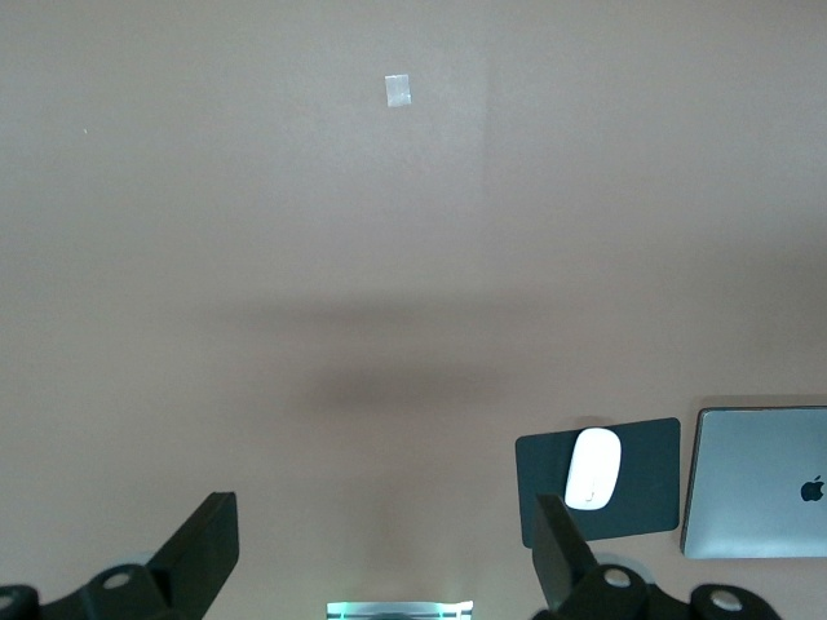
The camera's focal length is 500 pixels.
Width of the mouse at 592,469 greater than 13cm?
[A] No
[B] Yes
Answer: A
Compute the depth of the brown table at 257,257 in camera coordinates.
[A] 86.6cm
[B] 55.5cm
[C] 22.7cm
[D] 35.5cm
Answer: B
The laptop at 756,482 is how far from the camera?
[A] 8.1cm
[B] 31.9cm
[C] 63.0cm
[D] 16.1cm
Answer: C
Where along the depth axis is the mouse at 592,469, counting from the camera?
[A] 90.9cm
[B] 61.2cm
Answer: B
